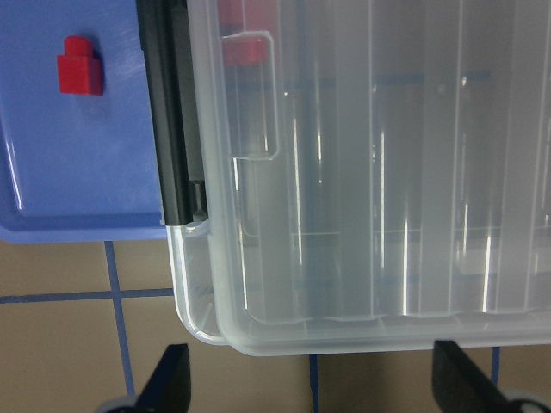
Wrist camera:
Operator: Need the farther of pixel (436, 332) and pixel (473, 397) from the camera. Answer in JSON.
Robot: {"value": "pixel (436, 332)"}
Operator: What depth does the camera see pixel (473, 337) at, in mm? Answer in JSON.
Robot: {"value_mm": 309}
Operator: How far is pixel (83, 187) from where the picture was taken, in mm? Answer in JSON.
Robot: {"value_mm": 456}
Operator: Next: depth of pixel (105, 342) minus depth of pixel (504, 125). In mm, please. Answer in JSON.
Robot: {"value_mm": 217}
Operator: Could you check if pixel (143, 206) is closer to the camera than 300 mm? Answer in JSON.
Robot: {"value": false}
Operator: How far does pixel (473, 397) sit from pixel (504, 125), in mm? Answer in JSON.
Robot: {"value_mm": 233}
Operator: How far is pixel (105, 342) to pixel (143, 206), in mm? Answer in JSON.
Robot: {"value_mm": 188}
